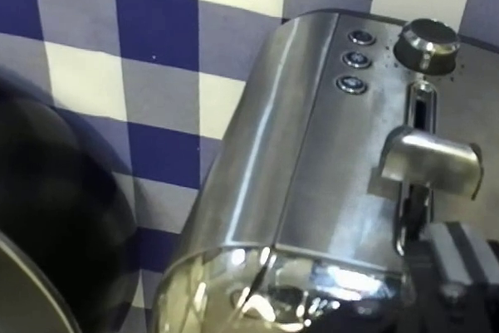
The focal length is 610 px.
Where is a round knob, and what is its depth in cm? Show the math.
Location: (428, 46)
Opposite edges: (398, 39), (456, 54)
Span in pixels = √((456 − 398)² + (54 − 39)²) = 60 px
Actual span ≈ 2.5 cm
Depth = focal length × actual span / span in pixels = 610 × 2.5 / 60 = 25.4 cm
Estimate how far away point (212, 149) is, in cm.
37.0
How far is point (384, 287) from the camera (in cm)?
17.5
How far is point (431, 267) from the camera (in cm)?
14.9
